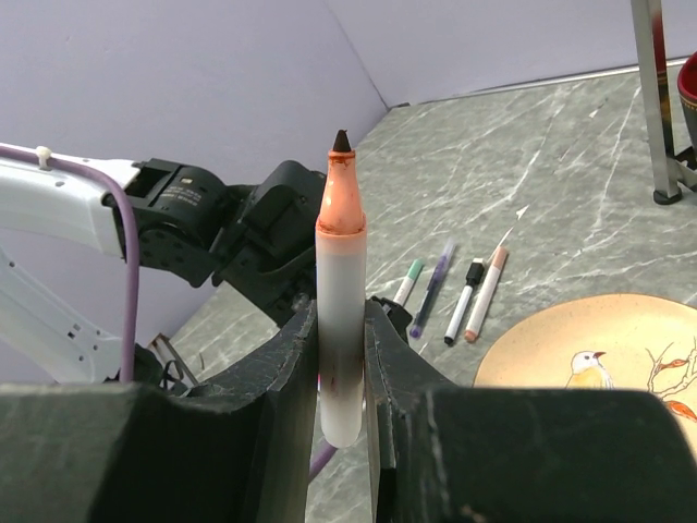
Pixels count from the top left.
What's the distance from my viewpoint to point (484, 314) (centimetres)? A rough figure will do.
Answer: 44 cm
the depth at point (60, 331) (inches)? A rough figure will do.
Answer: 17 in
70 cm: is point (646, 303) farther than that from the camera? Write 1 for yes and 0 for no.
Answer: 0
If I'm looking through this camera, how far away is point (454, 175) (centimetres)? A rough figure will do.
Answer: 66 cm
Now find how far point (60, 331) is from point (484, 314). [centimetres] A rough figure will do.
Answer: 43 cm
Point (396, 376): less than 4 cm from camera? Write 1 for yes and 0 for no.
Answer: 0
